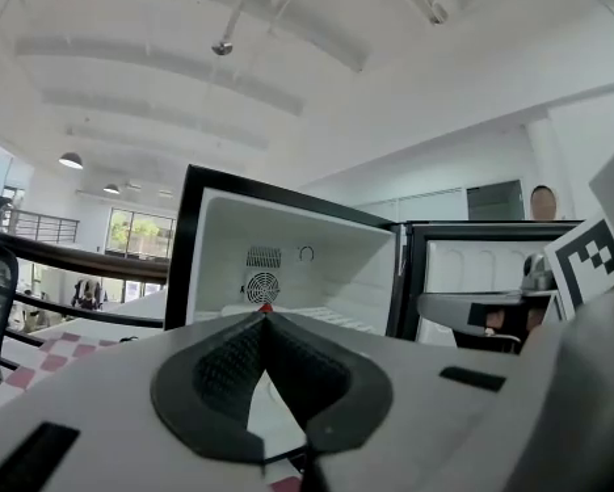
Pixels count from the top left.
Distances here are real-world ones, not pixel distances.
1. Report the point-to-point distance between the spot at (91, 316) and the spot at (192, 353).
around 878 millimeters
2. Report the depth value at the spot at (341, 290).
around 499 millimeters
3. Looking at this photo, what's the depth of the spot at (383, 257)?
around 418 millimeters
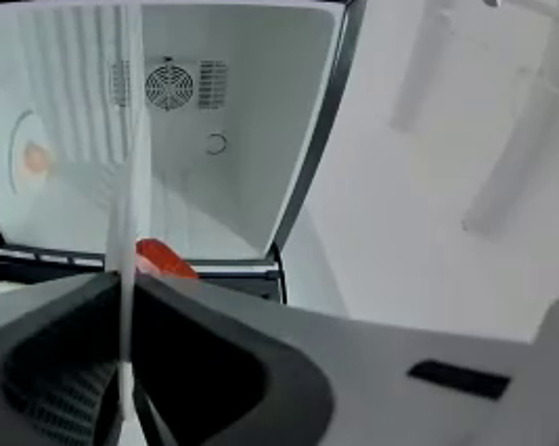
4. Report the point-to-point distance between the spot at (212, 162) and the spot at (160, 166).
around 104 millimeters
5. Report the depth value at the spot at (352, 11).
around 271 millimeters
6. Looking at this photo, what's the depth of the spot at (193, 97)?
around 495 millimeters
